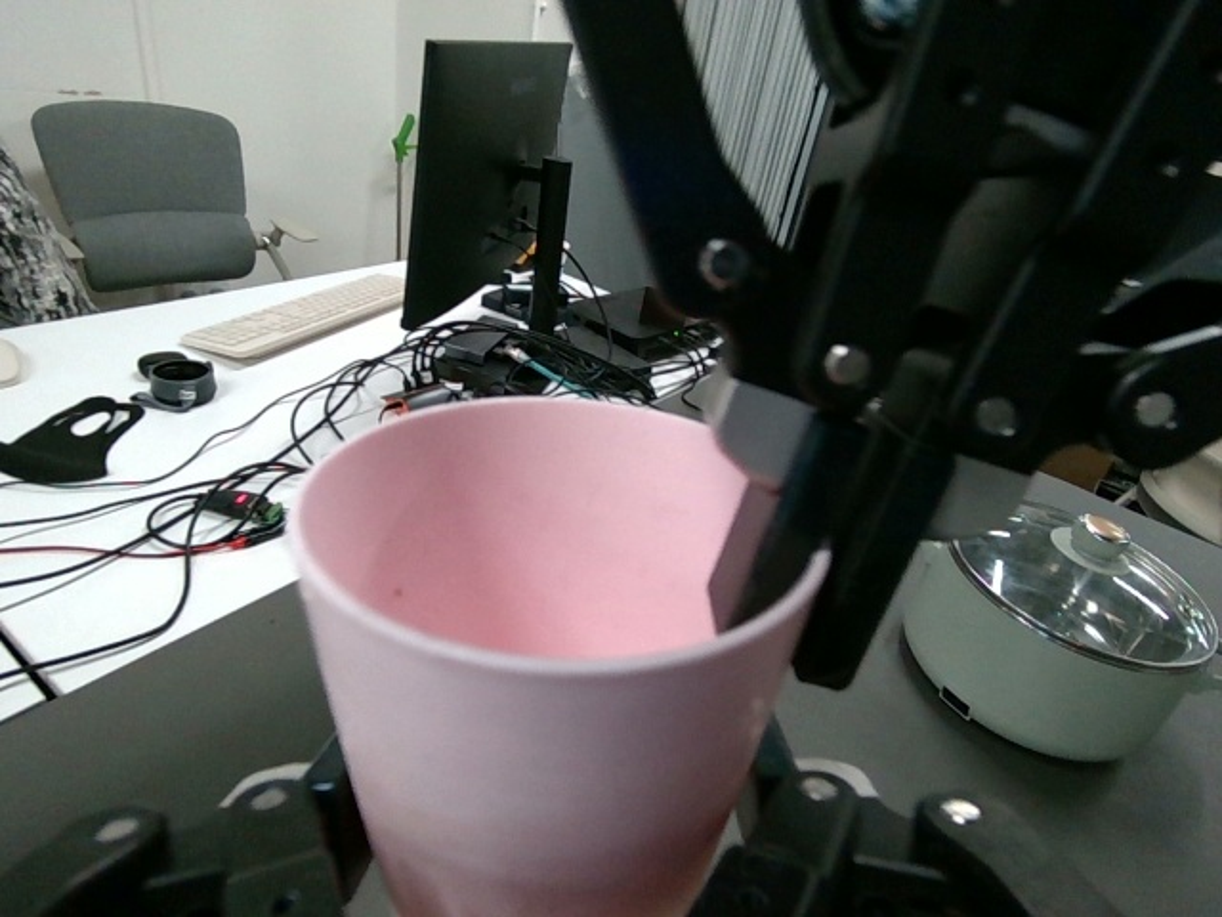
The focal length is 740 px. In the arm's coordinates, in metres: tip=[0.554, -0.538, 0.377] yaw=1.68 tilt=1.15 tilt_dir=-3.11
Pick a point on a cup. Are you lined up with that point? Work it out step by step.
Cup: pixel (535, 631)
Spot straight below the gripper: (570, 746)
Error right in the picture ≈ -0.012 m
Error up in the picture ≈ 0.003 m
Picture right, in the arm's axes = (cos(yaw), sin(yaw)) = (cos(1.68), sin(1.68)) = (-0.109, 0.994)
Picture up, in the arm's axes = (-sin(yaw), cos(yaw)) = (-0.994, -0.109)
Move = error right × picture right + error up × picture up = -0.012 × (-0.109, 0.994) + 0.003 × (-0.994, -0.109) = (-0.002, -0.012) m
New position = tip + move = (0.554, -0.538) + (-0.002, -0.012) = (0.552, -0.550) m
Distance to move = √((-0.002)² + (-0.012)²) = 0.012 m
Lined up (within 0.02 m)? 0.012 < 0.02, so yes
